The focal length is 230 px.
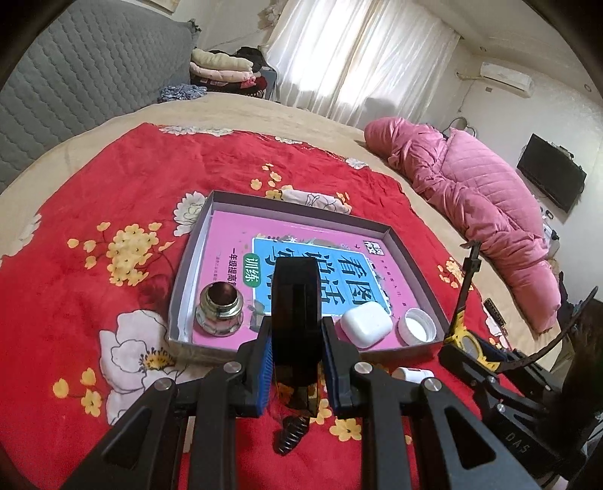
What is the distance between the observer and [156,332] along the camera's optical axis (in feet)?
0.53

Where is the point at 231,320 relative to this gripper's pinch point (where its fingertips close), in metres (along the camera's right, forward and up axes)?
(-0.055, 0.052, -0.012)

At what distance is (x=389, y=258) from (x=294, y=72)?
2.64m

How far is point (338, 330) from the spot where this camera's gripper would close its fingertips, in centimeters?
11.1

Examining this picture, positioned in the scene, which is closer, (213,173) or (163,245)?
(163,245)

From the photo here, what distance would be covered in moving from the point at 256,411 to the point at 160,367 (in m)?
0.13

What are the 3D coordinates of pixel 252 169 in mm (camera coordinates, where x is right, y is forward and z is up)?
(-86, 401, 175)

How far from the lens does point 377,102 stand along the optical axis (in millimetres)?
2252

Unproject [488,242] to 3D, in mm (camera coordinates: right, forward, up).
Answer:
(640, 586, 71)

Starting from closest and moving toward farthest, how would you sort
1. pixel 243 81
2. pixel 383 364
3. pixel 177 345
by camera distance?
pixel 177 345 → pixel 383 364 → pixel 243 81

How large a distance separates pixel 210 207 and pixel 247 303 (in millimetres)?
152

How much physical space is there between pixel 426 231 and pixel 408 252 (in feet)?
0.78

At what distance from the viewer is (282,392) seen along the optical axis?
102mm

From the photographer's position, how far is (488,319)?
0.33 metres

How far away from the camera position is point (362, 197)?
52.5 cm

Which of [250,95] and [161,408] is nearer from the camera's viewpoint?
[161,408]

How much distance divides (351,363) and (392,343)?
18.1cm

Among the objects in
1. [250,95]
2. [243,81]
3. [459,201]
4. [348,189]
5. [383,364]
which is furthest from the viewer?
[250,95]

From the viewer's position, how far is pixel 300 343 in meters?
0.10

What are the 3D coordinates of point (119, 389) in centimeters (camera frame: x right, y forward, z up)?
(-13.0, 11.2, -9.1)

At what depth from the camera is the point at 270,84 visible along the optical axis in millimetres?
1918

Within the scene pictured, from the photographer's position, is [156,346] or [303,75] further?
[303,75]

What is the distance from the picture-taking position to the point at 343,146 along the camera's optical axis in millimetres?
899

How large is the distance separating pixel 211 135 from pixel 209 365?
545mm

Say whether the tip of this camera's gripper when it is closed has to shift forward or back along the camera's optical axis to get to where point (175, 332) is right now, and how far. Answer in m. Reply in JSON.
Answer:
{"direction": "forward", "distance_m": 0.023}

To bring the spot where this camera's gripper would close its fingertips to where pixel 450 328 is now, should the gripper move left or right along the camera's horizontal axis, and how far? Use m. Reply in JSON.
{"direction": "right", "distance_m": 0.120}

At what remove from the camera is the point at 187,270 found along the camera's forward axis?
203 millimetres
